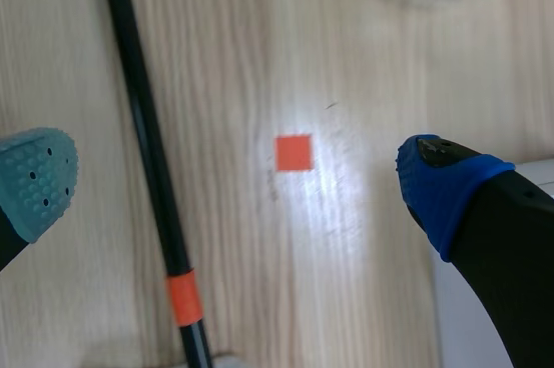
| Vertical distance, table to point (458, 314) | 2.3 centimeters |
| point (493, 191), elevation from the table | 13.6 centimeters |
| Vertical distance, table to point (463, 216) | 12.7 centimeters |
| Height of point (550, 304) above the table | 14.9 centimeters |
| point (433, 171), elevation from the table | 11.9 centimeters |
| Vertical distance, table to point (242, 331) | 0.0 centimeters |
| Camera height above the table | 19.8 centimeters |
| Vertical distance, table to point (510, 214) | 14.1 centimeters |
